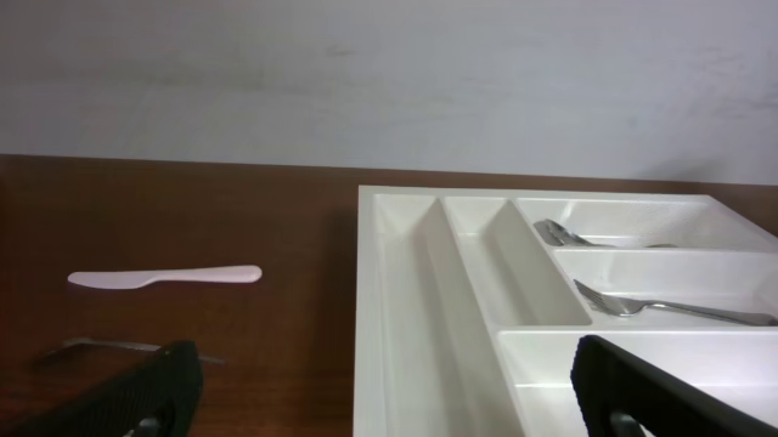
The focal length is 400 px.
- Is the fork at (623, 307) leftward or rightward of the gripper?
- Right, I think.
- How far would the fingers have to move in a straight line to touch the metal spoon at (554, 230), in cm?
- The metal spoon at (554, 230) is 40.5 centimeters away.
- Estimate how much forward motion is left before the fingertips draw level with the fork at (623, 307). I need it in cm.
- Roughly 22.2 centimeters ahead of the tips.
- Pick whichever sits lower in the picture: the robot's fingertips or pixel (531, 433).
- Pixel (531, 433) is lower in the picture.
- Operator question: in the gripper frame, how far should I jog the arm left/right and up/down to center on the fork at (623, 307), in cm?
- Aligning the claw with the fork at (623, 307) in the tool frame takes 21.8 centimeters to the right and 16.3 centimeters down.
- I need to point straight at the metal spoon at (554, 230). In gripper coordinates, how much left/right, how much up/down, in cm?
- It's 18.9 centimeters to the right and 13.8 centimeters down.
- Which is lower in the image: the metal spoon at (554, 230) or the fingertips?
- The fingertips are lower in the image.
